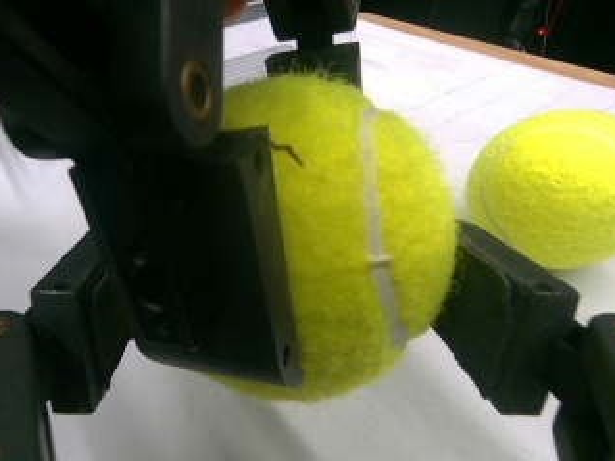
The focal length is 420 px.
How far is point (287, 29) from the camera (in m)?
0.104
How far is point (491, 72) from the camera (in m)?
0.369
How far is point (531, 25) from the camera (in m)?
1.530
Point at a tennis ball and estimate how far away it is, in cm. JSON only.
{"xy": [560, 187], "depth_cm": 15.2}
